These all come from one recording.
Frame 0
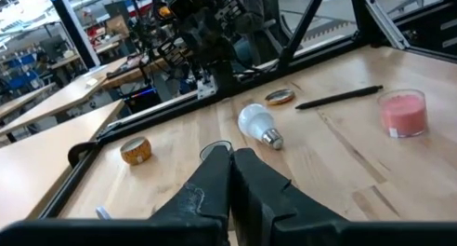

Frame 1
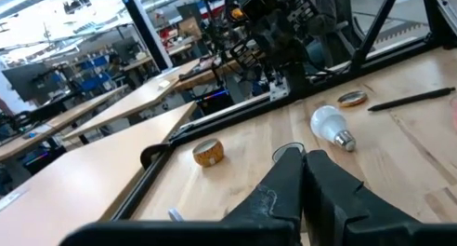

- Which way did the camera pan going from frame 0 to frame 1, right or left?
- Left.
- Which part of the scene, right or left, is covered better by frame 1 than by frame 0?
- Left.
